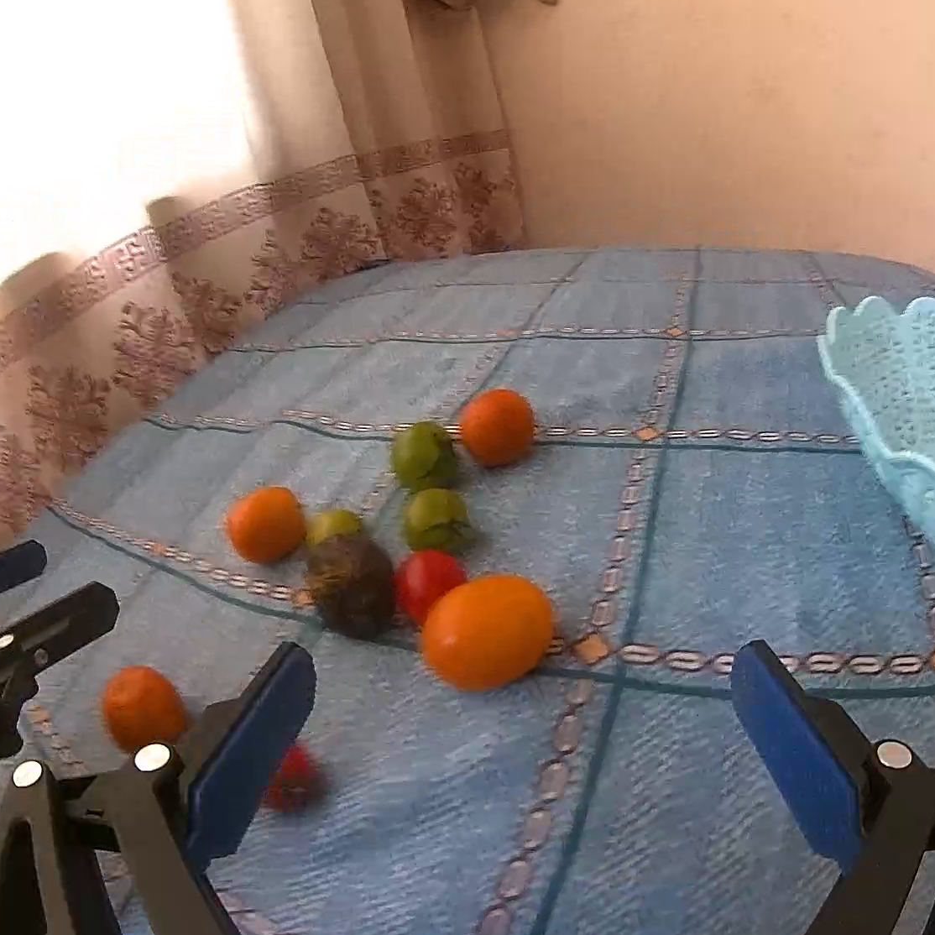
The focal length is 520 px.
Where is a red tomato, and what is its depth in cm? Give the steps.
Location: (428, 576)
Edges: (398, 607), (450, 555)
Size in the image = √((450 - 398)² + (607 - 555)²) = 74 px
Physical size ≈ 2.7 cm
Distance = focal length · physical size / size in the image = 520 · 2.7 / 74 = 19.0 cm
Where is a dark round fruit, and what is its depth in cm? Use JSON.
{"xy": [348, 580], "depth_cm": 17.9}
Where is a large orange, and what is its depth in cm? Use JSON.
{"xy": [264, 523], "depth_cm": 22.0}
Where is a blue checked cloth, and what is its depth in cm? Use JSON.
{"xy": [572, 856], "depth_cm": 11.7}
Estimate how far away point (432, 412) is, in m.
0.313
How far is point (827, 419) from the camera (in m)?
0.234
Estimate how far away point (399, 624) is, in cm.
19.3
